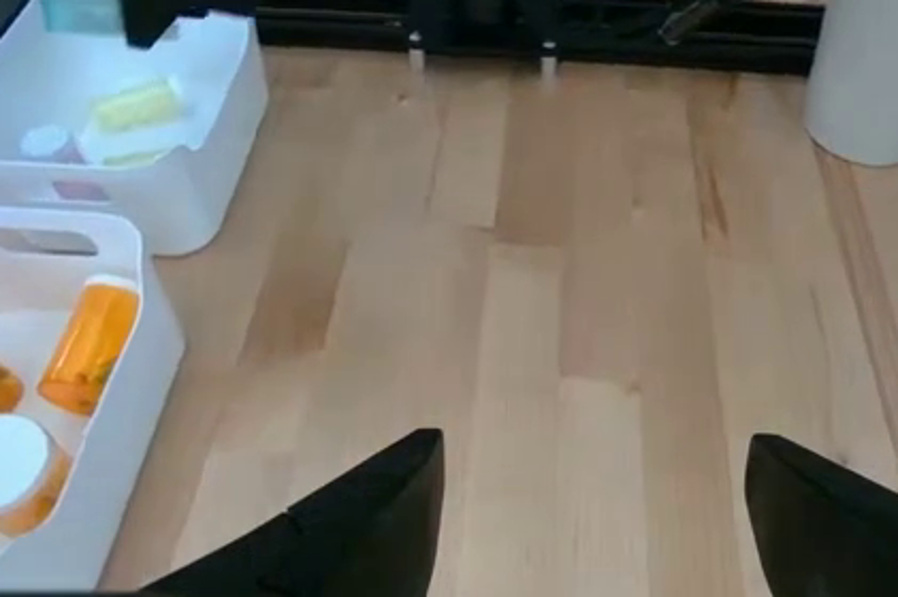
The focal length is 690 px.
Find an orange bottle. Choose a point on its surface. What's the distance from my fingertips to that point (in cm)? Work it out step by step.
Where the fingertips would meet: pixel (599, 469), depth ≈ 11.0 cm
Orange bottle: pixel (105, 316), depth ≈ 36.2 cm
Ahead = object depth - fingertip depth = 36.2 - 11.0 = 25.2 cm
Right of the fingertips ≈ -23.7 cm
Down from the fingertips ≈ -3.6 cm
Distance = sqrt(ahead^2 + right^2 + down^2) = sqrt(25.2^2 + (-23.7)^2 + (-3.6)^2) = 34.8 cm
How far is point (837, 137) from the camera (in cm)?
51.2
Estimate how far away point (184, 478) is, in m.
0.362
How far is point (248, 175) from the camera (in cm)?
48.6
